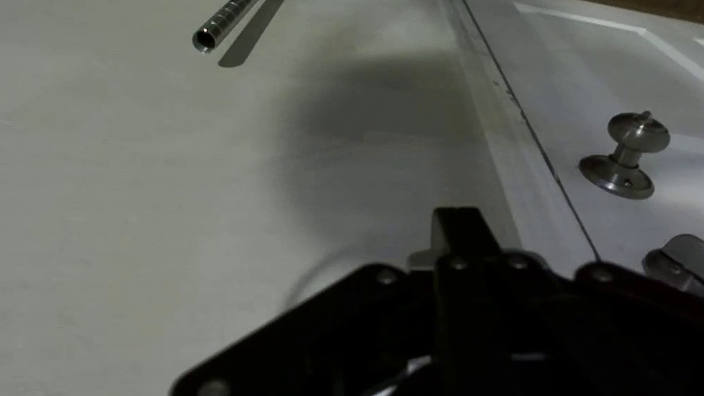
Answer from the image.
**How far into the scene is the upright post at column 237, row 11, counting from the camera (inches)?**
23.7

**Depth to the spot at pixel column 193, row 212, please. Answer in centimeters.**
36.0

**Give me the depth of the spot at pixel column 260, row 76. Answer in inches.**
22.6

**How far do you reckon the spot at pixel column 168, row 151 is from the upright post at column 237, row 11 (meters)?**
0.255

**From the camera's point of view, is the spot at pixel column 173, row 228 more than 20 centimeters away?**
yep

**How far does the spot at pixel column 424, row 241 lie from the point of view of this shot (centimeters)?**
37.4

